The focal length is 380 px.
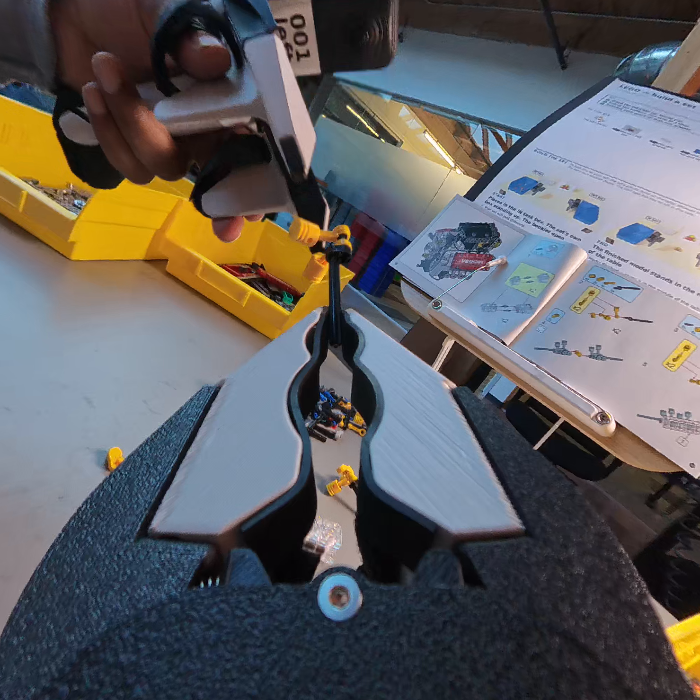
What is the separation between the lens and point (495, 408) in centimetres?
364.9

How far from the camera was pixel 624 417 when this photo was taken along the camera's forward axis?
346 millimetres

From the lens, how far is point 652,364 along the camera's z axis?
354mm

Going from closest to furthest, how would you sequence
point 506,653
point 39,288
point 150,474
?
point 506,653 → point 150,474 → point 39,288

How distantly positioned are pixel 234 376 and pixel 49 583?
0.05 metres

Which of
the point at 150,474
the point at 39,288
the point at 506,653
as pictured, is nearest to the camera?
the point at 506,653

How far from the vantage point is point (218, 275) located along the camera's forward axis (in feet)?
1.64

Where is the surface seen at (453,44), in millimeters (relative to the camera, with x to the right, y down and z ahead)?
(1198, -3608, 4582)

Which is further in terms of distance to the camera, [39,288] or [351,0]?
[39,288]

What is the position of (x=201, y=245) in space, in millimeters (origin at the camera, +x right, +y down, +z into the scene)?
(-234, -163, 588)

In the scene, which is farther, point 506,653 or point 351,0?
point 351,0

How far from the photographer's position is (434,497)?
70mm

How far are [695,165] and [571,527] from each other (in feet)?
1.82

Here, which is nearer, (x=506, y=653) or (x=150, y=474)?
(x=506, y=653)

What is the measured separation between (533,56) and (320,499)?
5189mm

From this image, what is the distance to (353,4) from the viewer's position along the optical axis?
219mm

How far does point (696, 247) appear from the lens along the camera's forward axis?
385 mm

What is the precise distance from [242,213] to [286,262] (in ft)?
1.93

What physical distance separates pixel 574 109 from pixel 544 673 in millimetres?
648

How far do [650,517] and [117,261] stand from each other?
4.43 meters

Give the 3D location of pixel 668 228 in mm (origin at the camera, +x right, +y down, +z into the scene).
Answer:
(322, -123, 400)

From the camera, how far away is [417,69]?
4.83m

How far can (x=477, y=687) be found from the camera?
0.145 feet
